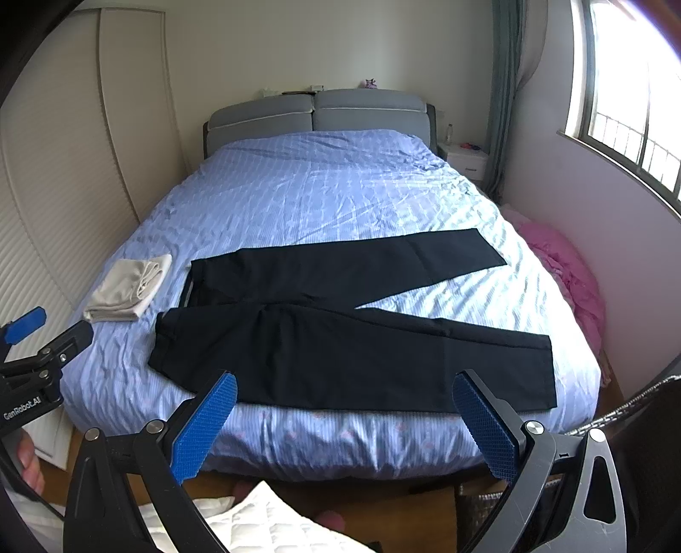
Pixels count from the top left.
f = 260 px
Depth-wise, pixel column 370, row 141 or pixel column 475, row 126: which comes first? pixel column 370, row 141
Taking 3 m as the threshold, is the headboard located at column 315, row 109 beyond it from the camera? No
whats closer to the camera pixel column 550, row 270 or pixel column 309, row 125 pixel column 550, row 270
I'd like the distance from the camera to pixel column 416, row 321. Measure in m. 0.53
